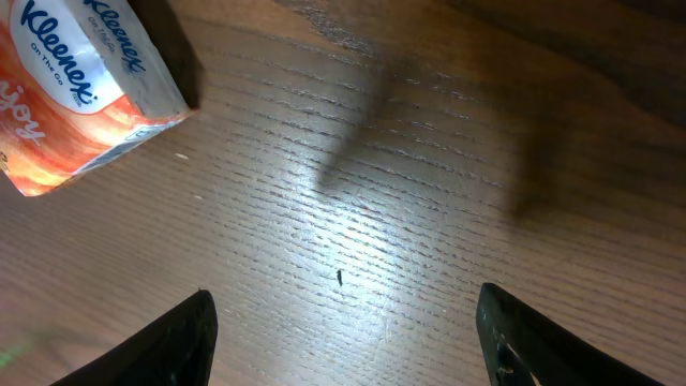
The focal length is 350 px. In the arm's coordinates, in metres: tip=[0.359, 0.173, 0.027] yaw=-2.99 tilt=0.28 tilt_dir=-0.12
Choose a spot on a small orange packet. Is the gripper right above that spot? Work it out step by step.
Small orange packet: at (91, 97)
Spot straight below the gripper: (367, 251)
Error right in the image ≈ -0.078 m
Error up in the image ≈ 0.056 m
Image right, in the arm's axes = (cos(yaw), sin(yaw)) = (cos(-2.99), sin(-2.99)) = (-0.989, -0.151)
Image up, in the arm's axes = (-sin(yaw), cos(yaw)) = (0.151, -0.989)
Move = error right × image right + error up × image up = -0.078 × (-0.989, -0.151) + 0.056 × (0.151, -0.989) = (0.086, -0.044) m
New position = tip + move = (0.359, 0.173) + (0.086, -0.044) = (0.445, 0.129) m
Distance to move = √(0.086² + (-0.044)²) = 0.097 m
Lined up (within 0.02 m)? 0.097 ≥ 0.02, so no
